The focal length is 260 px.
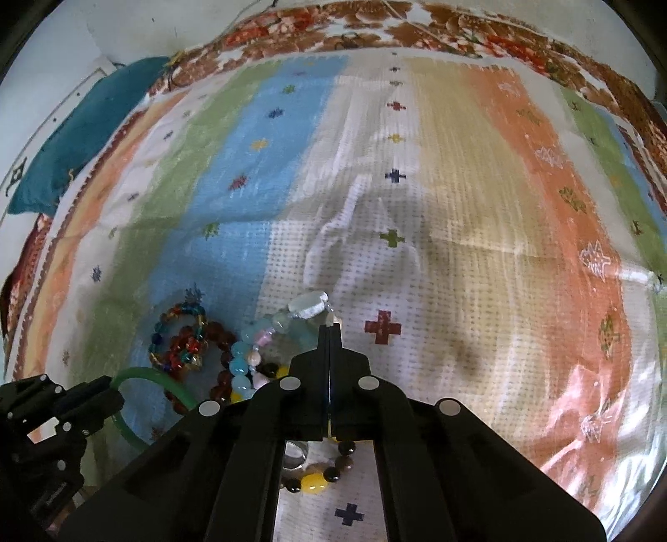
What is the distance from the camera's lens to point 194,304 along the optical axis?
172mm

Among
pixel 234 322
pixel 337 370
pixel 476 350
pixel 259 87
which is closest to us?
pixel 337 370

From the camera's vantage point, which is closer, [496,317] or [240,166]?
[496,317]

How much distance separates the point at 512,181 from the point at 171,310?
30.1cm

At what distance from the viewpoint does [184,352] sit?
5.76 inches

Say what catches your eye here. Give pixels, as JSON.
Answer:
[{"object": "pale blue bead bracelet", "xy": [249, 350]}, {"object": "teal cushion", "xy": [79, 133]}]

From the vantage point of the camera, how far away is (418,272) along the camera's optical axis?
0.490 feet

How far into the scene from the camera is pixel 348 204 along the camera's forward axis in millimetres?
180

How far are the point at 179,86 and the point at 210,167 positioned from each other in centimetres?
51.1

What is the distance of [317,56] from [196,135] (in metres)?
0.269

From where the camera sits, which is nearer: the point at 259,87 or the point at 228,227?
the point at 228,227

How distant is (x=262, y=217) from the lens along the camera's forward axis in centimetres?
19.2

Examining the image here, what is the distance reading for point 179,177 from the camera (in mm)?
248

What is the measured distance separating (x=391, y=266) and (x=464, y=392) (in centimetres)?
8.8

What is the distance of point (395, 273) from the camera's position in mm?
152

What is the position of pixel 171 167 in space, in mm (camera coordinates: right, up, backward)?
(-208, 135, -261)

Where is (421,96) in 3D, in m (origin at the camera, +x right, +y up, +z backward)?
(0.104, 0.208, -0.236)

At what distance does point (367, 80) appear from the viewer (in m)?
0.266
